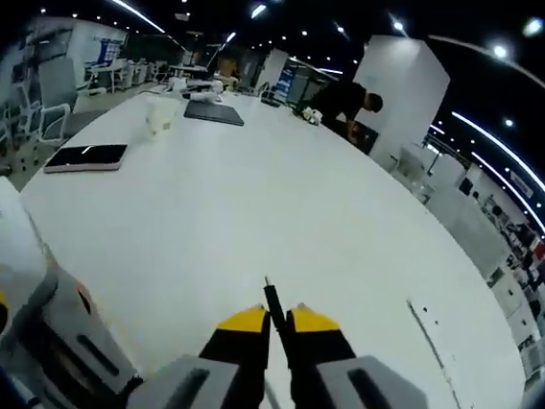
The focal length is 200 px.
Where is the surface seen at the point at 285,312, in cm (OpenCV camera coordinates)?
(1.2, 10.1, 17.1)

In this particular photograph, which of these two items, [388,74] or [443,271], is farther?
[388,74]

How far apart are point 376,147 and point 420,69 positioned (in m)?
1.484

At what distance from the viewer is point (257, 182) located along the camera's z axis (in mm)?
349

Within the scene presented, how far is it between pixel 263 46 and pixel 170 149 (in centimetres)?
655.0

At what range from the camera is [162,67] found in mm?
3718

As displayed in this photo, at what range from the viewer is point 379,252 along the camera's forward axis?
0.303 m

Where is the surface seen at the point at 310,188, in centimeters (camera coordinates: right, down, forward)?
(7.7, -3.2, 40.3)

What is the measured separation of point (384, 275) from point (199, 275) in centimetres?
25.8

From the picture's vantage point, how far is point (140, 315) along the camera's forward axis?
0.118 metres

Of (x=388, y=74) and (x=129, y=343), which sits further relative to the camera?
(x=388, y=74)

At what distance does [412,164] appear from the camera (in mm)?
1921

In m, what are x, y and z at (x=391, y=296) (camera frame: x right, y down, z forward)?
(0.169, 0.129, 0.228)

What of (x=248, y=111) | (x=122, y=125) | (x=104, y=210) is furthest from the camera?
(x=248, y=111)

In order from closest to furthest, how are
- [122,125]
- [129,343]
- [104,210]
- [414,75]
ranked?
[129,343] < [104,210] < [122,125] < [414,75]

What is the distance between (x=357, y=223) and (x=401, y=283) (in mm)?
144

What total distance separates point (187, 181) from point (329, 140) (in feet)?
2.766

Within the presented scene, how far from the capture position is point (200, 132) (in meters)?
0.458

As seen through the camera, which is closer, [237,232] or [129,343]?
[129,343]

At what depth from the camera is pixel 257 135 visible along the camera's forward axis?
0.581m

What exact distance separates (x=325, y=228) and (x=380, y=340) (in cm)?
18.6

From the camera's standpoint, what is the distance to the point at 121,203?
0.657 feet

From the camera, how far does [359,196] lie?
18.65 inches
